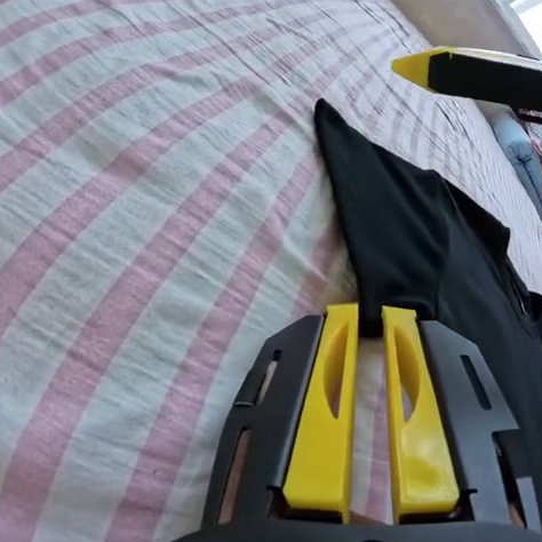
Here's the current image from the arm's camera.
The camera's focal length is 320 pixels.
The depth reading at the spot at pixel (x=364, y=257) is 270 mm.
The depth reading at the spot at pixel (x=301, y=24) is 460 mm.
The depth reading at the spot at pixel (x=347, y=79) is 473 mm.
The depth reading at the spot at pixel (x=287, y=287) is 224 mm.
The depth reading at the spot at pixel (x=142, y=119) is 210 mm.
